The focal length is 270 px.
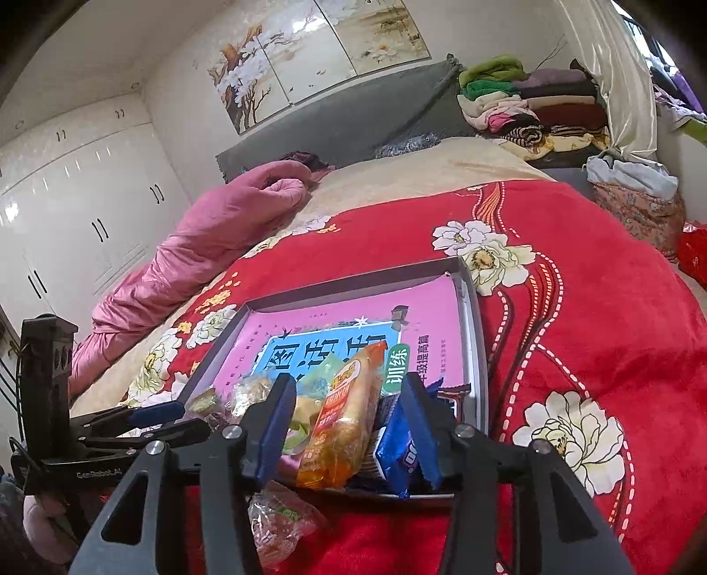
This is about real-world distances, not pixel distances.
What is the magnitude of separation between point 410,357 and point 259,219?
799 millimetres

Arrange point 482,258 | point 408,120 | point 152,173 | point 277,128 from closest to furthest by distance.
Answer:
point 482,258 → point 408,120 → point 277,128 → point 152,173

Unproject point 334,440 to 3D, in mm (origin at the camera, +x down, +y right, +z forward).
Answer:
(65, -8, 123)

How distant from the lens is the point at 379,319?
0.925 feet

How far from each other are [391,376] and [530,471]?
16.5 centimetres

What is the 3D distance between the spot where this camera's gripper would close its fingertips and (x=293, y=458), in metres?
0.08

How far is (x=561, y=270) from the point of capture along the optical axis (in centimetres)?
21.1

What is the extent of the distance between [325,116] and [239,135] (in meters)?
0.91

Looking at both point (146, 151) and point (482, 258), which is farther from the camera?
point (146, 151)

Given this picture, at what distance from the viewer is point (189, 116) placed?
187.9cm

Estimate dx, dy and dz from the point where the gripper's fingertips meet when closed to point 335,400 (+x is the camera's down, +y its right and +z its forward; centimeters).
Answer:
(1.8, -1.0, 2.7)

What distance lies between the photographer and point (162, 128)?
196.1cm

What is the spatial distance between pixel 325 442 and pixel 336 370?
99 millimetres

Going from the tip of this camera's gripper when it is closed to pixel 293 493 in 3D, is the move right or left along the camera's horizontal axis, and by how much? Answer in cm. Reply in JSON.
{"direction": "left", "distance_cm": 3.6}

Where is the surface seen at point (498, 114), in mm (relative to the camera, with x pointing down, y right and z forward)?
(-1065, 808, 1032)

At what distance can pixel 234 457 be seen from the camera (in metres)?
0.06

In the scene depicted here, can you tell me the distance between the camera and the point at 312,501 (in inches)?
5.97

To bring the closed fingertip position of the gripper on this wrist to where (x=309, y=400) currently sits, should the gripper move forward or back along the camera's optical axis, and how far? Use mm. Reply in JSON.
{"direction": "forward", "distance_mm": 61}

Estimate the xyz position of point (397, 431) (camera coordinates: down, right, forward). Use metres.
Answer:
(0.064, 0.025, 0.132)

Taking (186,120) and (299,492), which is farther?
(186,120)

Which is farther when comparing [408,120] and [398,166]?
[408,120]

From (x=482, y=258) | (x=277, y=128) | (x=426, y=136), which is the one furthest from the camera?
(x=277, y=128)

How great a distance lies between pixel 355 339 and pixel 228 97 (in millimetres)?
2747

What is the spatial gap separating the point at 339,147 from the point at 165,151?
2.10 meters

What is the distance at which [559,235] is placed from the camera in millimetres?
255

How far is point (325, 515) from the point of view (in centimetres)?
14.1

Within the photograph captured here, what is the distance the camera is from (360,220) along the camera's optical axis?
0.56 m
